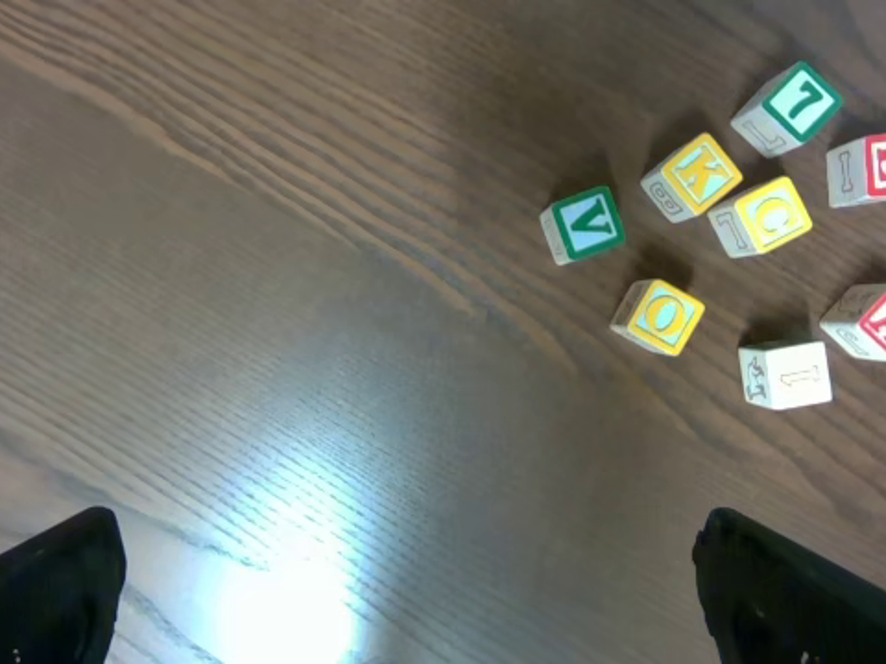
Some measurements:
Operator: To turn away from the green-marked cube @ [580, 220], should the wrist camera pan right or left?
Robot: Left.
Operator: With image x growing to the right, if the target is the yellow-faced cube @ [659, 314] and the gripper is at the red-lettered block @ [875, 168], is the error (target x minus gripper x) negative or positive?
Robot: Negative.
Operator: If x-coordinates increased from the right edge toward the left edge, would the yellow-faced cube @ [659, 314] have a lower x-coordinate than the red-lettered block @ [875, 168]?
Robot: No.
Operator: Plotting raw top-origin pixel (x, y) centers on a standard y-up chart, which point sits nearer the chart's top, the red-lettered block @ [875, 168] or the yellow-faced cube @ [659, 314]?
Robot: The yellow-faced cube.
